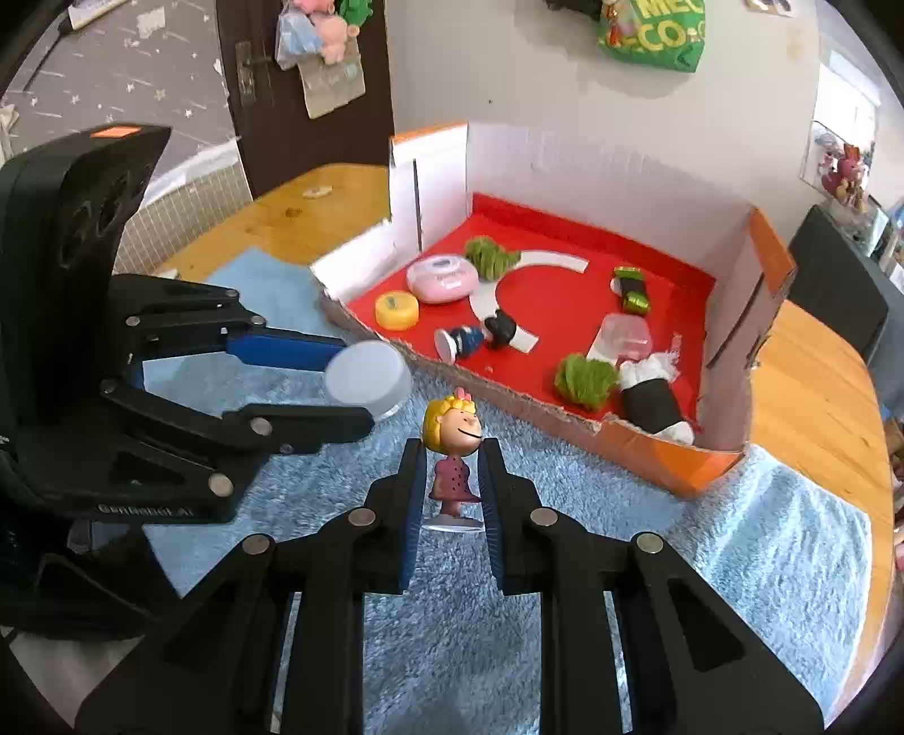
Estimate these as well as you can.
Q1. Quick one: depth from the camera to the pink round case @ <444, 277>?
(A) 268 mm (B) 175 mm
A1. A

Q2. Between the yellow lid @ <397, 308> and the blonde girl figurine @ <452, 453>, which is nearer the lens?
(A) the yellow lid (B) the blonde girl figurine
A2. B

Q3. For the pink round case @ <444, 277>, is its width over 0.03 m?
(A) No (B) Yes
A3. B

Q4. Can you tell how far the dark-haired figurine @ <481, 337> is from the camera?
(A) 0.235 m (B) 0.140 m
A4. A

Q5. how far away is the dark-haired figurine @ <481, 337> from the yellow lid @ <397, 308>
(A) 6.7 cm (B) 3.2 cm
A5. A

